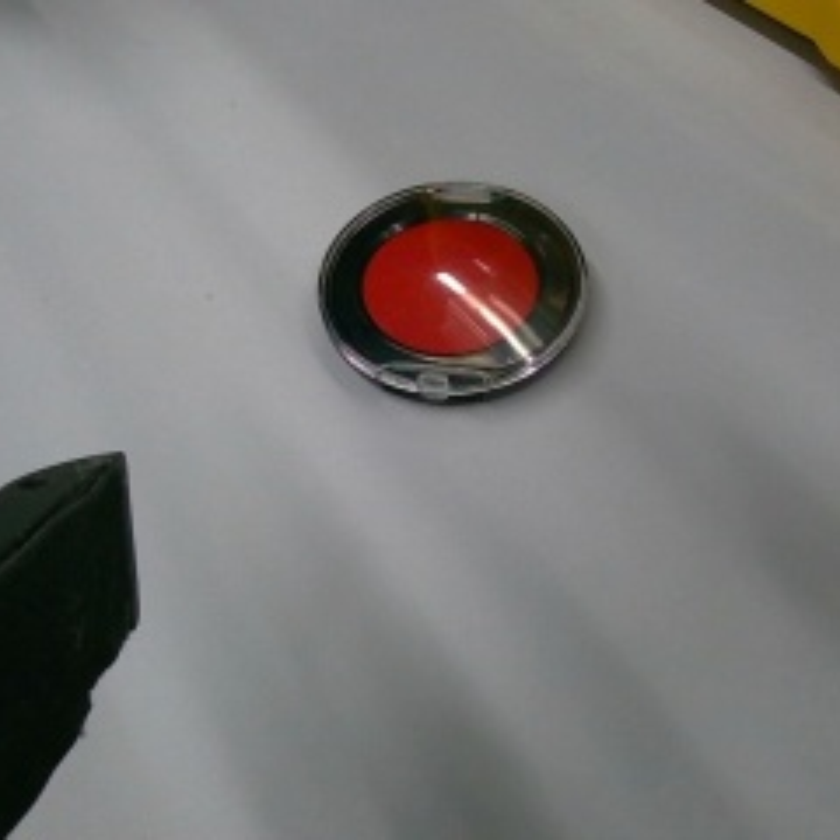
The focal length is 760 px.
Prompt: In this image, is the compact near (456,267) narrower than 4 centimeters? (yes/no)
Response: No.

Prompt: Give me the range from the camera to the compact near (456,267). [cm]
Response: Roughly 18.0 centimeters.

